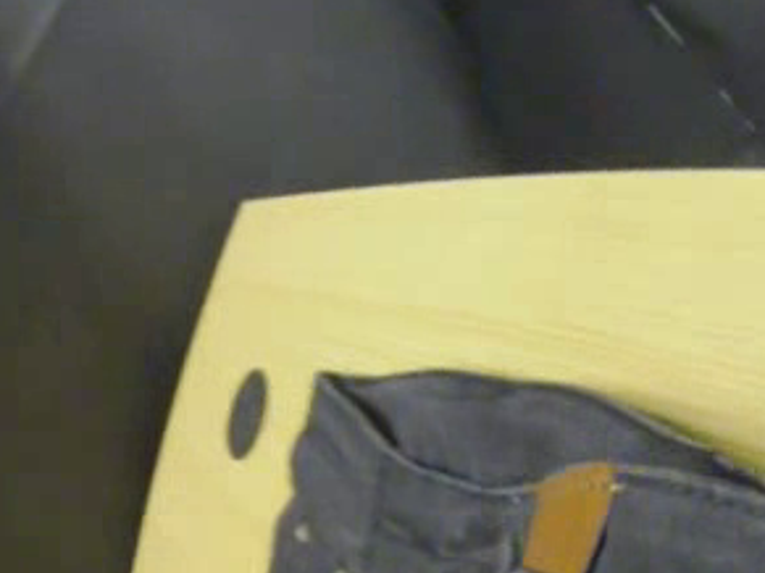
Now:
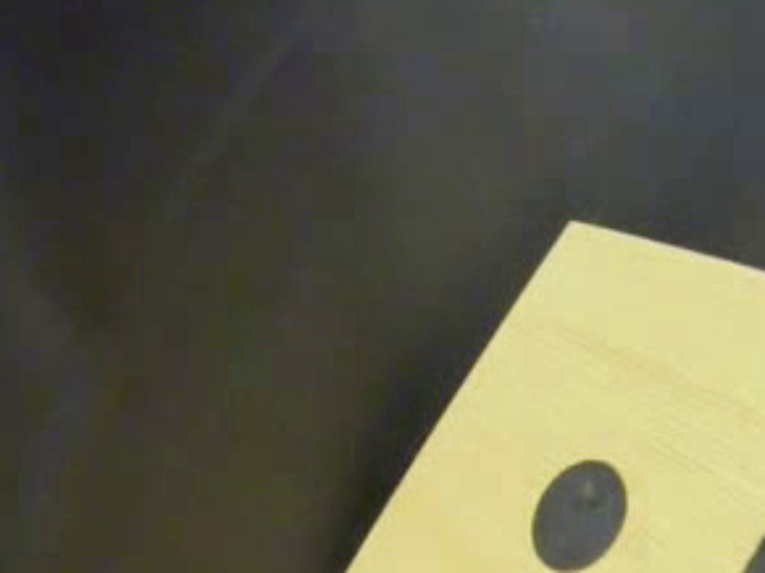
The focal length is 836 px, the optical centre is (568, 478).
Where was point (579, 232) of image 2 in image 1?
[252, 207]
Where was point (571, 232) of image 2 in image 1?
[246, 209]
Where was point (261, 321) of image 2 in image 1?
[18, 334]
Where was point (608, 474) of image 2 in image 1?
[261, 377]
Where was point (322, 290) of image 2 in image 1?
[57, 301]
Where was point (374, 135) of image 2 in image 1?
[65, 176]
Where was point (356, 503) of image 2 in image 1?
[136, 464]
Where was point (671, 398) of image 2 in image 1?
[290, 306]
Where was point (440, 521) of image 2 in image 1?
[186, 457]
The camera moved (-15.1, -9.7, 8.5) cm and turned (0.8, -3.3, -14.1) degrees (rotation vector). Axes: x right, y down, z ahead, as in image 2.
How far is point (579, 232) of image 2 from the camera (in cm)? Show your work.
Match in image 1: (252, 207)
Lens distortion: too large to triangulate
Depth by eye ~ 49.4 cm
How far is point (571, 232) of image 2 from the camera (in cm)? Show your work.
Match in image 1: (246, 209)
Lens distortion: too large to triangulate
Depth by eye ~ 50.0 cm
